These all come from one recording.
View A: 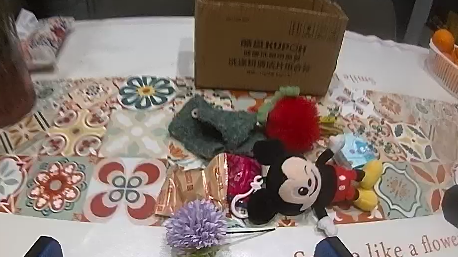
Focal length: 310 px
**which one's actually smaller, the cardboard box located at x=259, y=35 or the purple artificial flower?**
The purple artificial flower

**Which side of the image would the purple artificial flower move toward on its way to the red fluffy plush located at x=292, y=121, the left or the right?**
Right

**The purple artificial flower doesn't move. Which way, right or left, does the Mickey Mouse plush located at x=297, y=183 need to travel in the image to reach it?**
Left

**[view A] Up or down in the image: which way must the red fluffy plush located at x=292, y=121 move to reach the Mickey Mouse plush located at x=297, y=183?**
Down

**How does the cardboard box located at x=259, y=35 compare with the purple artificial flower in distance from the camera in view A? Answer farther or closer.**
Farther

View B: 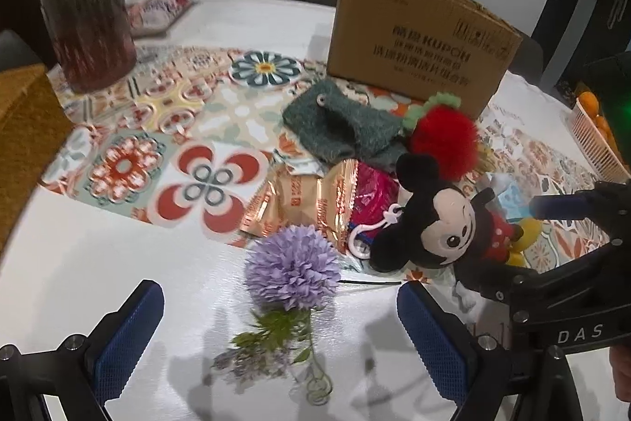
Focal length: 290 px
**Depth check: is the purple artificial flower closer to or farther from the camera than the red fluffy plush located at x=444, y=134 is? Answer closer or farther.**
Closer

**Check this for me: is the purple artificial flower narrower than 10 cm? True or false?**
True

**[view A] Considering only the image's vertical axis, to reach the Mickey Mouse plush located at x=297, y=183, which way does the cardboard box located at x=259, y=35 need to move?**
Down

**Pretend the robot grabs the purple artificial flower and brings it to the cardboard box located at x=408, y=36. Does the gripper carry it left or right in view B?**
Right

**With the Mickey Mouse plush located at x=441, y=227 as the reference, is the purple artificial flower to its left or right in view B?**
Left

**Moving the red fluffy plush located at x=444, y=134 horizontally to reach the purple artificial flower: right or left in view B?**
Left

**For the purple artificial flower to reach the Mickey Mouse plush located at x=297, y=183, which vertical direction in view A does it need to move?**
Up

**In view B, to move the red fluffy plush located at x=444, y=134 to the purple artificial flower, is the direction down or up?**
Down

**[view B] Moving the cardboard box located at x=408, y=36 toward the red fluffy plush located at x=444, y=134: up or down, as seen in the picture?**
Down

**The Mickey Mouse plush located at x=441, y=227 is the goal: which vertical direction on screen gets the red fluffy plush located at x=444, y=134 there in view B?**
Down

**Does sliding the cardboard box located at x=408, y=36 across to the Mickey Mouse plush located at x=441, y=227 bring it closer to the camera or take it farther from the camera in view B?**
Closer

